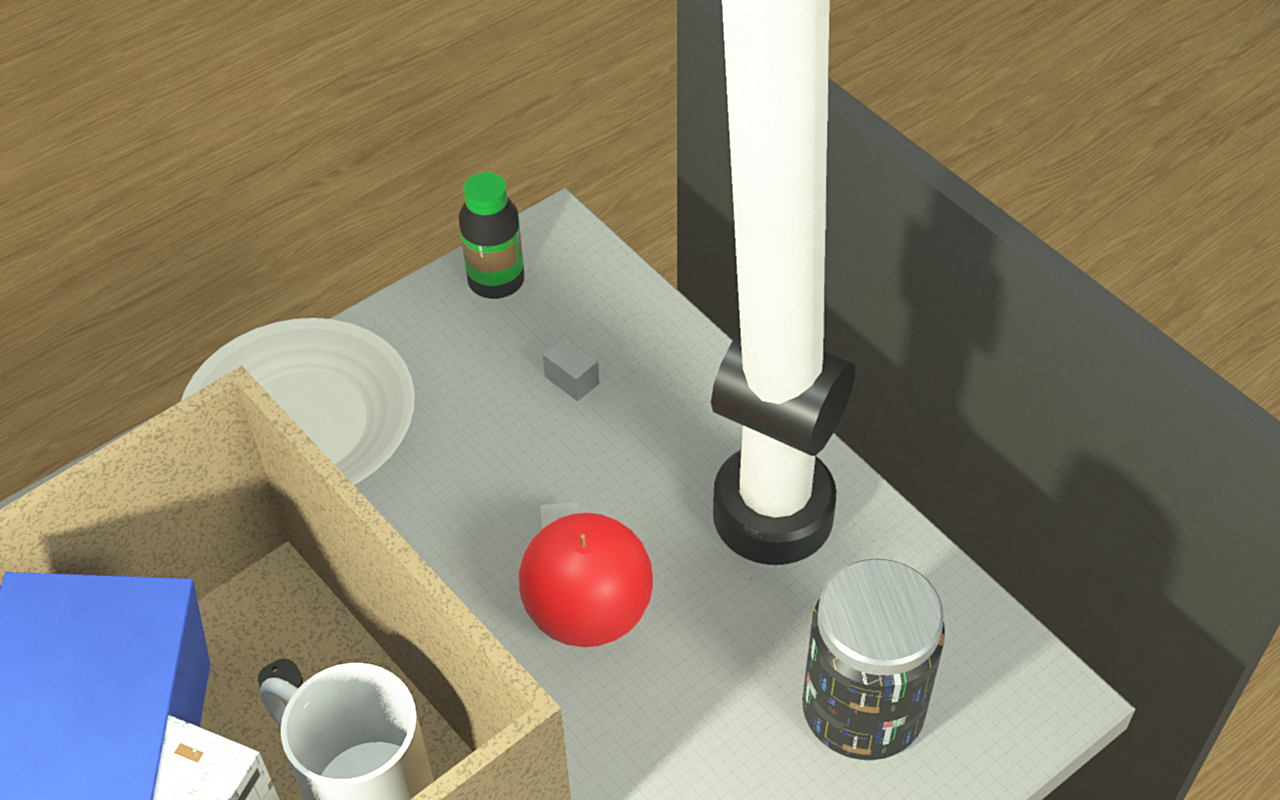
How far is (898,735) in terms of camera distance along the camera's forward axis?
0.986 meters

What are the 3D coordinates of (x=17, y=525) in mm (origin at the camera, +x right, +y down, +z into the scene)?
(-346, 70, 931)

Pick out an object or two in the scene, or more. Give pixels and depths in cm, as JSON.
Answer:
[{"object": "jar", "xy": [872, 659], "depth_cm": 92.1}, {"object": "bottle", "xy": [491, 237], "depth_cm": 119.7}]

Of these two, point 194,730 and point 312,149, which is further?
point 312,149

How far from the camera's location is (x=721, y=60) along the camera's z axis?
127.5cm

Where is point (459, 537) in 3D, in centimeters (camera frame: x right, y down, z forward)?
(-12.0, 9.2, 111.6)

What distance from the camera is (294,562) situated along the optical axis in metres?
1.102

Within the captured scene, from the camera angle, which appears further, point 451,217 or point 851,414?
point 451,217

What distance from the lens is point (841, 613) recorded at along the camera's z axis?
93.9 centimetres

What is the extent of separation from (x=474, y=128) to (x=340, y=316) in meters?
1.085

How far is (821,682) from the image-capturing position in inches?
37.99

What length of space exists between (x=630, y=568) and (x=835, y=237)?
1.219 ft

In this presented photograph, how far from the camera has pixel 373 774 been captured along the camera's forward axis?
904 mm

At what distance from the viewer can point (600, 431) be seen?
1169 millimetres

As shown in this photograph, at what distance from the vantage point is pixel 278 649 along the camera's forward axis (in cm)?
106.2

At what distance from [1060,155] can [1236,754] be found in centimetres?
87.2

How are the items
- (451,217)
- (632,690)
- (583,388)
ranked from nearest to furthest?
(632,690)
(583,388)
(451,217)

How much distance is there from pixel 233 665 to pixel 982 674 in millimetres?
470
